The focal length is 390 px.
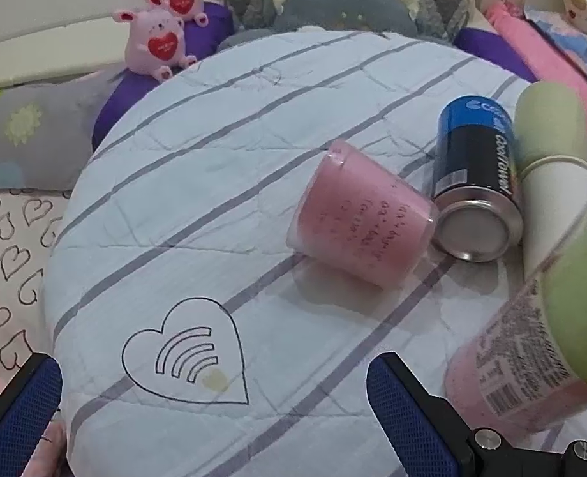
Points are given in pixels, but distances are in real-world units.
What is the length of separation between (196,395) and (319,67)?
34.1cm

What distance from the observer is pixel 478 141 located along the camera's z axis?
0.767 feet

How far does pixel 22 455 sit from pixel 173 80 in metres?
0.379

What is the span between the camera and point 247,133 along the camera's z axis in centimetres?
31.5

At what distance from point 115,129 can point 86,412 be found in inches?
10.19

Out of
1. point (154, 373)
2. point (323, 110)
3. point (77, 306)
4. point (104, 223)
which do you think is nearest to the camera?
point (154, 373)

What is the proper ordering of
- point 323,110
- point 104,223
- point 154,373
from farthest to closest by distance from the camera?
1. point 323,110
2. point 104,223
3. point 154,373

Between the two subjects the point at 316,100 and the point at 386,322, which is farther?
the point at 316,100

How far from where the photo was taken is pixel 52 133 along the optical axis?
80.8cm

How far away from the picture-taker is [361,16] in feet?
2.658

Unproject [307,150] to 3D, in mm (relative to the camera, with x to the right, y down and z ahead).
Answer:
(13, -69, 305)

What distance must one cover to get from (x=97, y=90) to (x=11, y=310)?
56.7 cm

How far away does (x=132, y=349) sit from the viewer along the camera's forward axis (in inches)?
7.74

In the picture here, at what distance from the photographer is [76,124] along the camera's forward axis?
809 millimetres

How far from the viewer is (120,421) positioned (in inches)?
6.83

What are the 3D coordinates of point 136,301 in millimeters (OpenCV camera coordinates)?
(-91, 37, 215)

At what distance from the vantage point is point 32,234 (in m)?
0.772

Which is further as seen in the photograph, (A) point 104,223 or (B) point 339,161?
(A) point 104,223

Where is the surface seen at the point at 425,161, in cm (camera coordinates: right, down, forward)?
(11.1, -6.2, 30.9)

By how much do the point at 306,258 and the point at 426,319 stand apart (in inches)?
3.24

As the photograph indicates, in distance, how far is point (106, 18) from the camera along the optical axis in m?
1.137

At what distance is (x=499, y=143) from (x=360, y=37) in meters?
0.288
